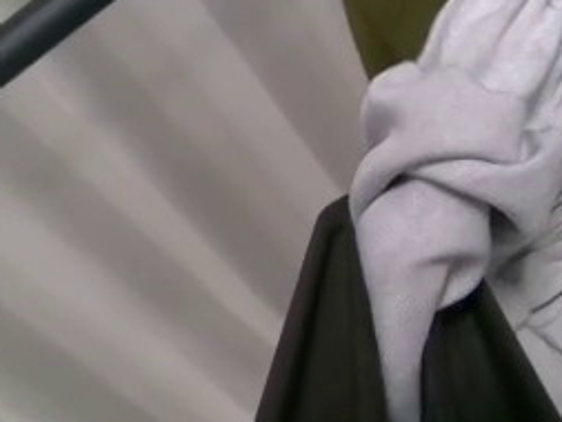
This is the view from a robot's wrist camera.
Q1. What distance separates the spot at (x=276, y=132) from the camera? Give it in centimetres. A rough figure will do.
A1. 120 cm

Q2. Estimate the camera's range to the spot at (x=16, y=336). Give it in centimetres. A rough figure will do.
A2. 122 cm

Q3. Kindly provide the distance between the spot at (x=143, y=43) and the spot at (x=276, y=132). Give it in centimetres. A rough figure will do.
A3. 27 cm

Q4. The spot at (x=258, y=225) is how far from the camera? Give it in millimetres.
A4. 1273 mm

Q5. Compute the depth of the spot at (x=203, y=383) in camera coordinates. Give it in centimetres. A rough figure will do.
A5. 143 cm

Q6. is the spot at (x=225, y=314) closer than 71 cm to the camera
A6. Nope

